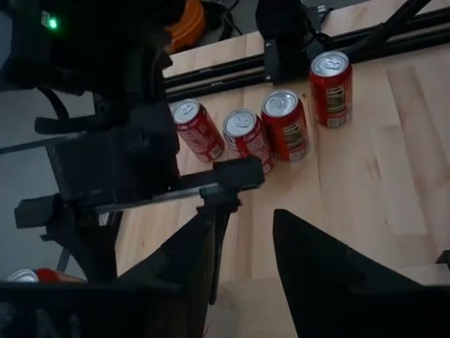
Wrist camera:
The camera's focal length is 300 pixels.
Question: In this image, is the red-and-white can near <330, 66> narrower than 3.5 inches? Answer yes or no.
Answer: Yes.

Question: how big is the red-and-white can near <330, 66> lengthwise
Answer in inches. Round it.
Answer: 5 inches.

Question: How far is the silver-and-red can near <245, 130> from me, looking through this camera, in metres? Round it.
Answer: 0.45 metres.

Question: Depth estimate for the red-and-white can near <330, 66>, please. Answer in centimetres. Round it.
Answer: 46 centimetres.

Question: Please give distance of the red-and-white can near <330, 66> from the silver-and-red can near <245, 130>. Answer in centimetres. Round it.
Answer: 16 centimetres.

